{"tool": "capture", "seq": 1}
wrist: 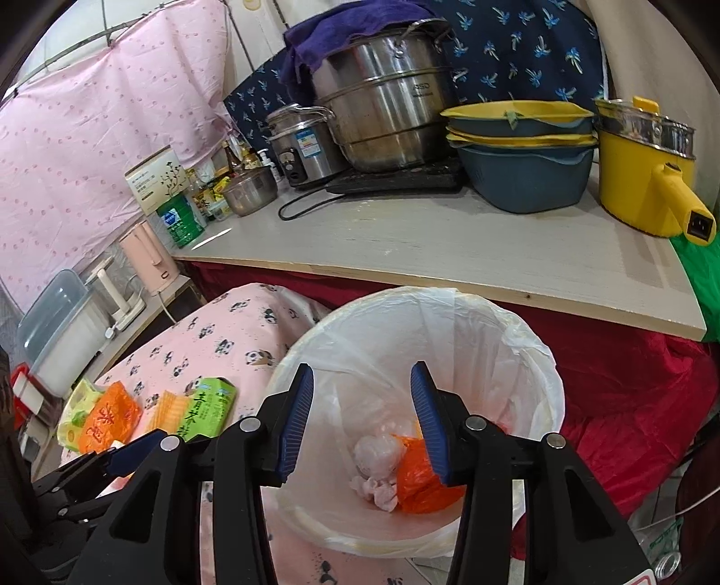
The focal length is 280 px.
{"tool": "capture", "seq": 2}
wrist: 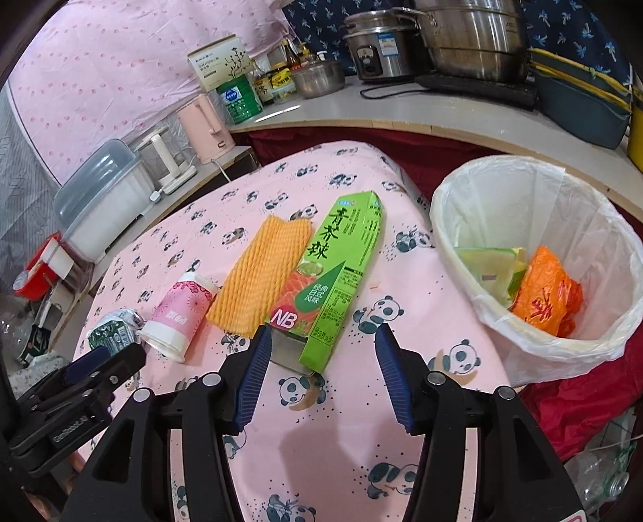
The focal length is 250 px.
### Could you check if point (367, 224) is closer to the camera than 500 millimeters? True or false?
True

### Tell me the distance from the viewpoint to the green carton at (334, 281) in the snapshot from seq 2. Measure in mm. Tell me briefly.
About 185 millimeters.

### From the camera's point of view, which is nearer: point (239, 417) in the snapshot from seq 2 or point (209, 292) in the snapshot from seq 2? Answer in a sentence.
Point (239, 417) in the snapshot from seq 2 is nearer the lens.

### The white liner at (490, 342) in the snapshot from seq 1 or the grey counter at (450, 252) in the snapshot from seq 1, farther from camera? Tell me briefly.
The grey counter.

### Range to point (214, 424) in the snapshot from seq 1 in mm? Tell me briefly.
Somewhere near 231 millimeters.

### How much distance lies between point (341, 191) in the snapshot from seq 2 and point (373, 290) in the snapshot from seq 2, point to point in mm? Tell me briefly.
Around 152 millimeters, point to point.

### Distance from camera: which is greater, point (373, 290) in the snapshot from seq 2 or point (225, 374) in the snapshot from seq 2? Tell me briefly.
Probably point (373, 290) in the snapshot from seq 2.

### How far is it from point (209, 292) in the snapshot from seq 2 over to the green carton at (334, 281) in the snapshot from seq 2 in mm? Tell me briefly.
Close to 130 millimeters.

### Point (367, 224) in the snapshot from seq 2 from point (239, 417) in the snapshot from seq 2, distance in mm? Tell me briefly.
roughly 184 millimeters

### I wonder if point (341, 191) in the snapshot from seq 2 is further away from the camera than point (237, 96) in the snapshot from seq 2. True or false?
False

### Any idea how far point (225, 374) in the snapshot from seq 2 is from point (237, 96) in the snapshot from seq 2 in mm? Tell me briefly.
Somewhere around 959 millimeters.

